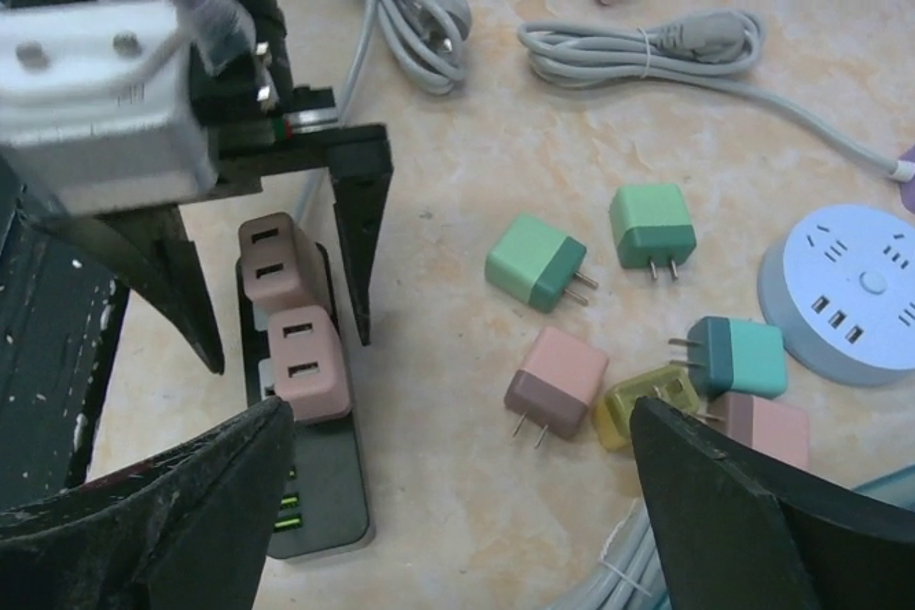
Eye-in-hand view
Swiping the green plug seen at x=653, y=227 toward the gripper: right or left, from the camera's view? left
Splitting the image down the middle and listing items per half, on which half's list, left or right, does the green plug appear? right
